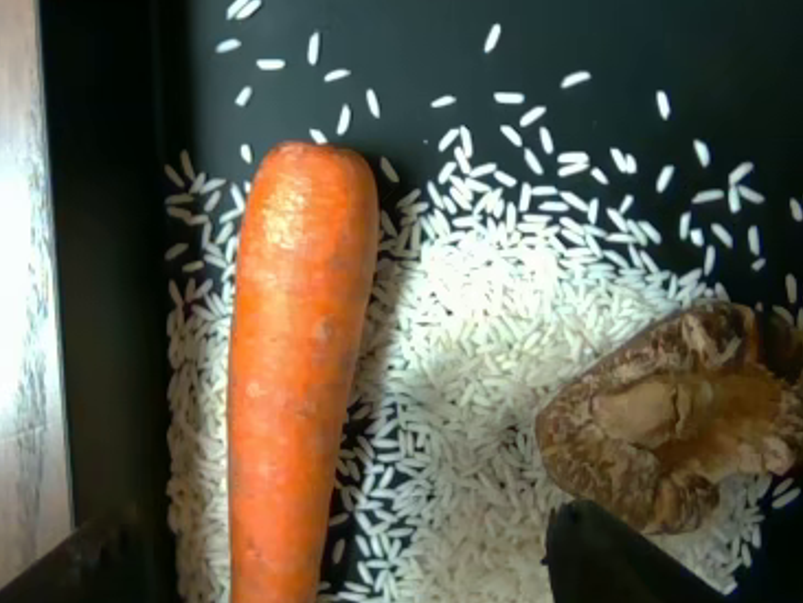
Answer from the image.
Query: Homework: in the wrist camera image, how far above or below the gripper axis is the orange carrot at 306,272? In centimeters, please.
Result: Up by 1.3 cm
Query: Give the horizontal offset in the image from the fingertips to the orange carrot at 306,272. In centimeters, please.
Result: Left by 0.8 cm
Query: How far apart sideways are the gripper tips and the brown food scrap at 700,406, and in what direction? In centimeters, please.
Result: Right by 7.5 cm
